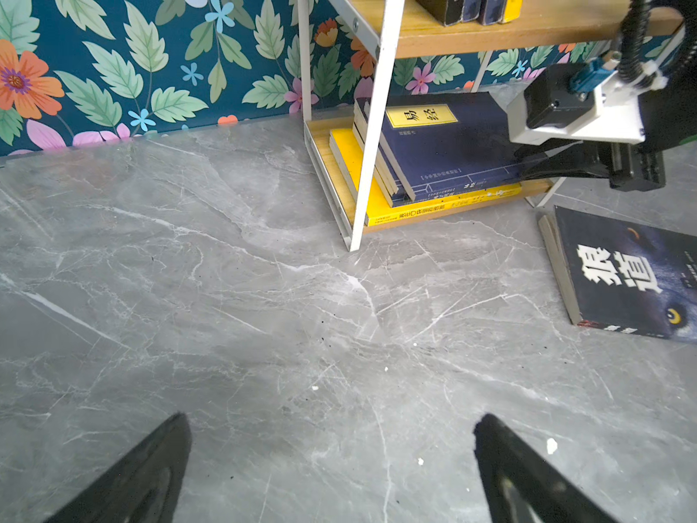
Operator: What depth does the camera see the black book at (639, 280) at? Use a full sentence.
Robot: The black book at (639, 280) appears at a camera distance of 14.3 in.
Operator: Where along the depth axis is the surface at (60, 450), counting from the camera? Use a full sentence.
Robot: The surface at (60, 450) is at a depth of 8.6 in.
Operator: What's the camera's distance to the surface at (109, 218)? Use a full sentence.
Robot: Measured from the camera, the surface at (109, 218) is 13.4 in away.
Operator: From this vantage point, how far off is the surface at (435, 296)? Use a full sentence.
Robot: Relative to the camera, the surface at (435, 296) sits at a depth of 13.0 in.
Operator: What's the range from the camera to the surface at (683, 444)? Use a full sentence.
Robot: The z-distance from the camera to the surface at (683, 444) is 10.9 in.
